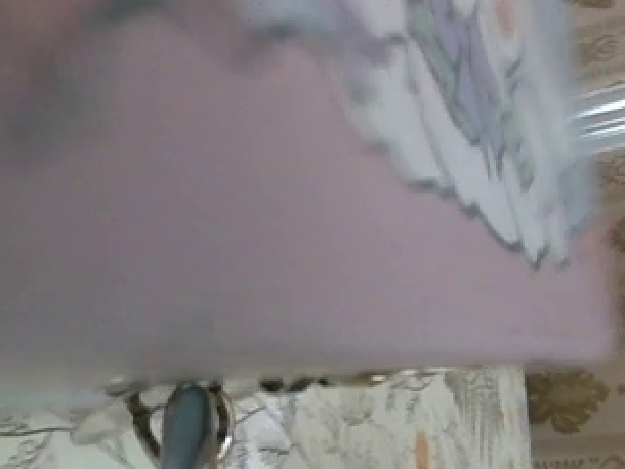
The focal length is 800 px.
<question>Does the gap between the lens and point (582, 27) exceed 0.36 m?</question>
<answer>yes</answer>
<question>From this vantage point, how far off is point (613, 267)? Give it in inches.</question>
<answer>29.2 in</answer>
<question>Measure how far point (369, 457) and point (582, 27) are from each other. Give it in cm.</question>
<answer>54.8 cm</answer>
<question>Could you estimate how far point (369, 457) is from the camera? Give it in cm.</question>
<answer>27.8 cm</answer>
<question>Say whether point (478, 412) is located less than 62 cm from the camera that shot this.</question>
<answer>yes</answer>
